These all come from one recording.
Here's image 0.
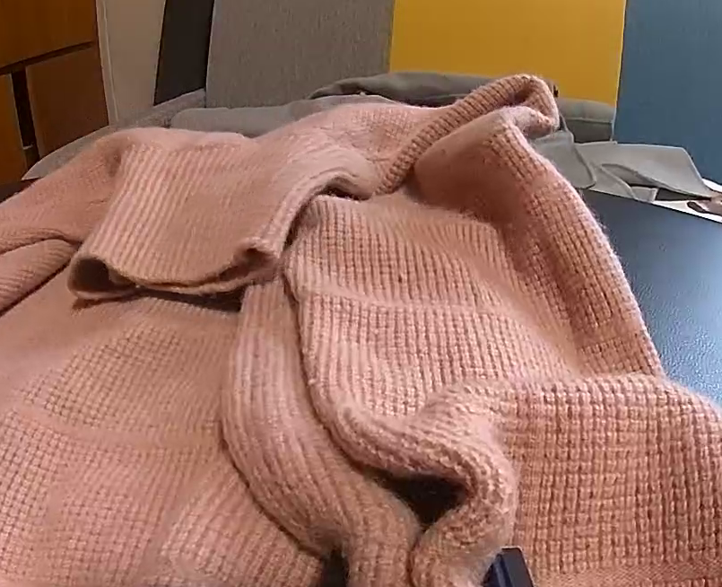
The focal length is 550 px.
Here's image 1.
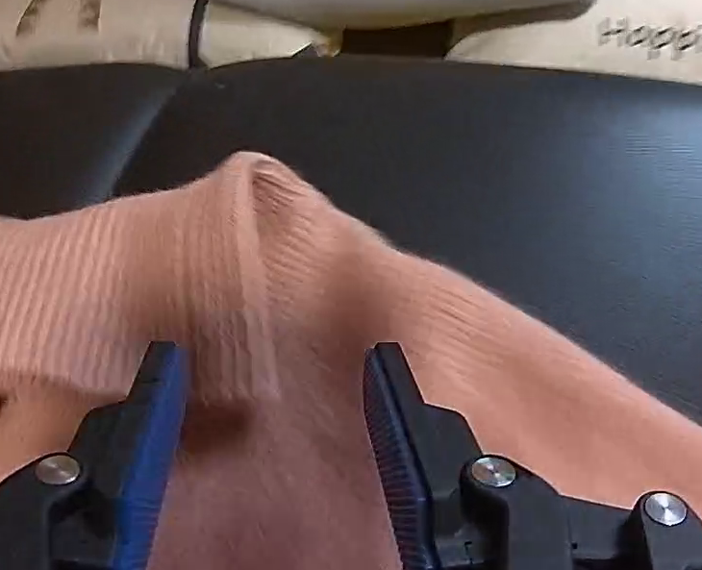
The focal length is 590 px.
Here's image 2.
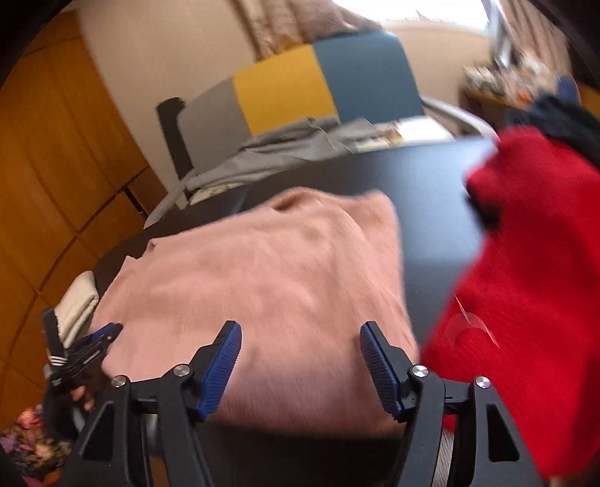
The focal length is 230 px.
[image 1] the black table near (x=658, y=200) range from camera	19.0cm
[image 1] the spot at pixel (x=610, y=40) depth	40.5cm
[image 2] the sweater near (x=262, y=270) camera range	22.2cm
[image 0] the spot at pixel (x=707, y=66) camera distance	72.4cm
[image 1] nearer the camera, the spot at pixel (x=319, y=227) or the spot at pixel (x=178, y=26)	the spot at pixel (x=319, y=227)
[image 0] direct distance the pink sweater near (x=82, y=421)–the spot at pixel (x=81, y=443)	1.0cm
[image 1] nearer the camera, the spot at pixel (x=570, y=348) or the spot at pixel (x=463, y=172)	the spot at pixel (x=570, y=348)
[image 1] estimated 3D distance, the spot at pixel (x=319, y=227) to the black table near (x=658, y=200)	12.4cm
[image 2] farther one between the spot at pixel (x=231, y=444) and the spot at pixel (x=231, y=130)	the spot at pixel (x=231, y=130)
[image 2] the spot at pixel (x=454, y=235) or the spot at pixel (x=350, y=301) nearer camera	the spot at pixel (x=350, y=301)
